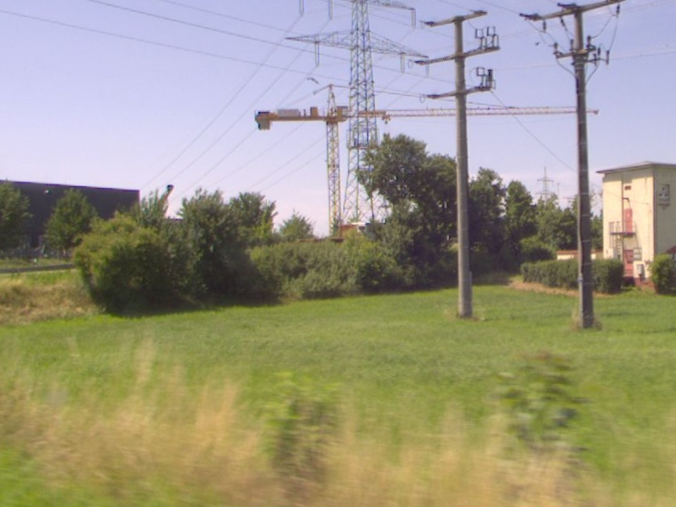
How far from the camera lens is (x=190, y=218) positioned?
6788cm

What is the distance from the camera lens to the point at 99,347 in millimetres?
33023

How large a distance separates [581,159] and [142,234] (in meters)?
34.2

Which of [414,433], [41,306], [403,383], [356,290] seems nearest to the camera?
[414,433]

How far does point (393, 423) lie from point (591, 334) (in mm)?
19376

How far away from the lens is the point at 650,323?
39.1 m

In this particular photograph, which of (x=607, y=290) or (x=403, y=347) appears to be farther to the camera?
(x=607, y=290)

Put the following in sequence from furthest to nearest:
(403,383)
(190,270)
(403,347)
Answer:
(190,270), (403,347), (403,383)

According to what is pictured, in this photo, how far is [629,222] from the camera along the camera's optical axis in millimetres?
71796

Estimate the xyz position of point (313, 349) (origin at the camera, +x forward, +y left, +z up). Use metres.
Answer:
(29.01, 0.75, -3.10)

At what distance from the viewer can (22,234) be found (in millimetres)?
85146

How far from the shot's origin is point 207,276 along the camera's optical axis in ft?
226

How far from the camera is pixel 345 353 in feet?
86.9

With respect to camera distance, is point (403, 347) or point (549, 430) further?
point (403, 347)

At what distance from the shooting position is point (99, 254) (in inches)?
2304

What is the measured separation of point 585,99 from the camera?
118ft

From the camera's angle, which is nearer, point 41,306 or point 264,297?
point 41,306

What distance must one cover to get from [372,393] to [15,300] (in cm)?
4156

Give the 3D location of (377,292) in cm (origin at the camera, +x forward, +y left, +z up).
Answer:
(7702, -373, -340)

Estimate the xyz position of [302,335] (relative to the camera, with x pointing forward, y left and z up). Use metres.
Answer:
(34.88, 1.34, -3.21)

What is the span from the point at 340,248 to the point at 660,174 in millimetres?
29153

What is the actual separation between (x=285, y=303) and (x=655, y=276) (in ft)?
97.2

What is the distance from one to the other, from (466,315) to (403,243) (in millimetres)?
31678
